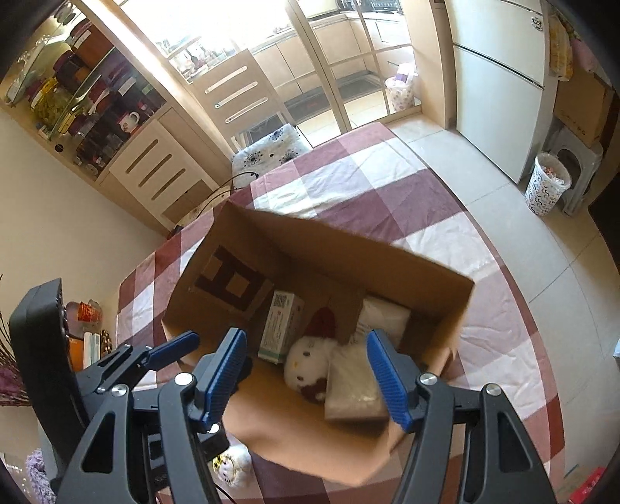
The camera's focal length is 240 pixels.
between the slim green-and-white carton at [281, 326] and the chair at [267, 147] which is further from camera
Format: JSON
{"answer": "chair"}
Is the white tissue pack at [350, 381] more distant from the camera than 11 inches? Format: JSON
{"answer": false}
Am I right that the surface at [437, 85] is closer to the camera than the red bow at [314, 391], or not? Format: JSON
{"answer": false}
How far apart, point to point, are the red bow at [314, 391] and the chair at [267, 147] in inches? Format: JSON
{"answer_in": 43.4}
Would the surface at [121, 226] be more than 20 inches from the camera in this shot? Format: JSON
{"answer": true}
